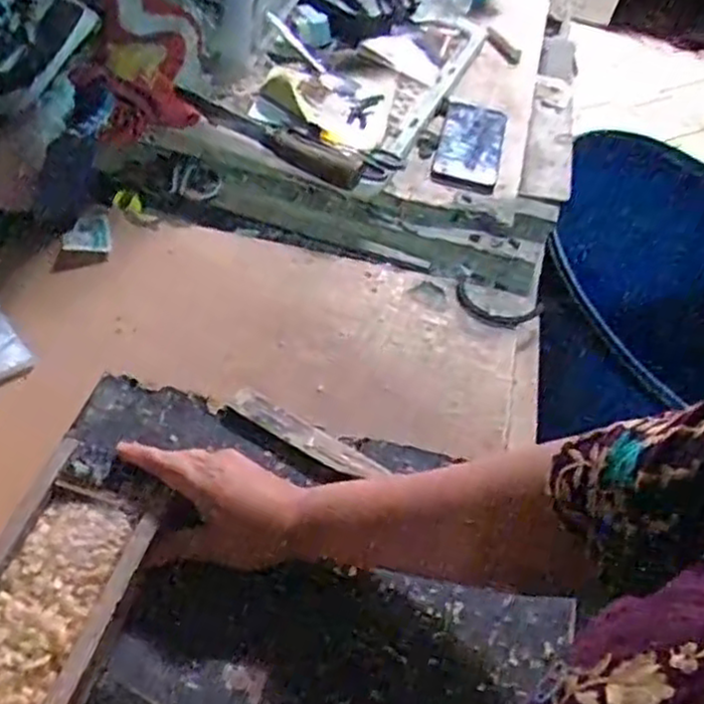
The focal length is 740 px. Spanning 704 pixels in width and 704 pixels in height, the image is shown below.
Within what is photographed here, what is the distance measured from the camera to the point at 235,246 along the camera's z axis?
0.750 m

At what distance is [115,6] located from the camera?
2.778 feet

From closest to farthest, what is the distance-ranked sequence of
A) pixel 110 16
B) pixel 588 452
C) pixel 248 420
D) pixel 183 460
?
pixel 588 452 → pixel 183 460 → pixel 248 420 → pixel 110 16

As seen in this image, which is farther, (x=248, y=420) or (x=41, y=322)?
(x=41, y=322)

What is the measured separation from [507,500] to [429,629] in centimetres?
12.2

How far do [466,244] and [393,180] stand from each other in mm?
109

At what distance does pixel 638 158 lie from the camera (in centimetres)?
114.3

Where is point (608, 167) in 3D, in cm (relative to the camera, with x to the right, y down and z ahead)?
(38.5, -27.7, 111.9)

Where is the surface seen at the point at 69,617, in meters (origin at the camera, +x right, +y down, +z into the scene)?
(-0.170, 0.160, 0.447)

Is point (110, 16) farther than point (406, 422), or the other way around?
point (110, 16)

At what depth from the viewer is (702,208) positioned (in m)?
1.199

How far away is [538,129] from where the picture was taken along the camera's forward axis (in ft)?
3.204

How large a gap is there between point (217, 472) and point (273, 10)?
0.691 m

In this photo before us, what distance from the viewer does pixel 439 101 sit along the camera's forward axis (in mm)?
927

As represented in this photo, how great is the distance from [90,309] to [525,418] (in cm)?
40.5

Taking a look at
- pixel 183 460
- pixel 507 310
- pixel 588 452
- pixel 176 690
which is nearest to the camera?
pixel 588 452

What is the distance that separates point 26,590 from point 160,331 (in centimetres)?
26.6

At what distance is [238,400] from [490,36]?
2.519ft

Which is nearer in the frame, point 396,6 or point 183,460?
point 183,460

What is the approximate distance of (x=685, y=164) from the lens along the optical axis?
1206mm

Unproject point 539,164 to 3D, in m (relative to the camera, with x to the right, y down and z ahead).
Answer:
(0.229, -0.229, 0.908)

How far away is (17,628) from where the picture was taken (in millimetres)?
435

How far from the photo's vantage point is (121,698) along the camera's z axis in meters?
0.440
